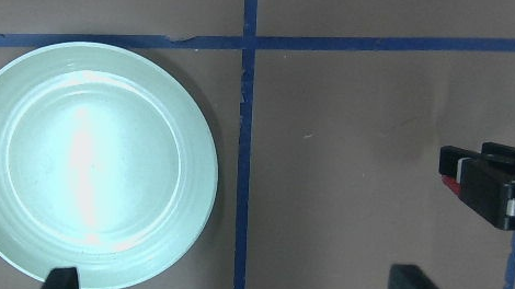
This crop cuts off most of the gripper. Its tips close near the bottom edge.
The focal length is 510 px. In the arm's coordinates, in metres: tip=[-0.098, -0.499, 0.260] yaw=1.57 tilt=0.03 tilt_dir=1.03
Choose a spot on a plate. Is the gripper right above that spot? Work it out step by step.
Plate: pixel (86, 154)
Where the gripper would land: (209, 134)
Offset right in the picture ≈ -0.098 m
Offset up in the picture ≈ -0.017 m
Picture right, in the arm's axes = (cos(yaw), sin(yaw)) = (cos(1.57), sin(1.57)) = (0.001, 1.000)
Picture up, in the arm's axes = (-sin(yaw), cos(yaw)) = (-1.000, 0.001)
Move = offset right × picture right + offset up × picture up = -0.098 × (0.001, 1.000) + (-0.017) × (-1.000, 0.001) = (0.017, -0.098) m
New position = tip + move = (-0.098, -0.499) + (0.017, -0.098) = (-0.081, -0.597) m
Length of the move = √(0.017² + (-0.098)²) = 0.099 m
Lined up (within 0.02 m)? 0.099 ≥ 0.02, so no
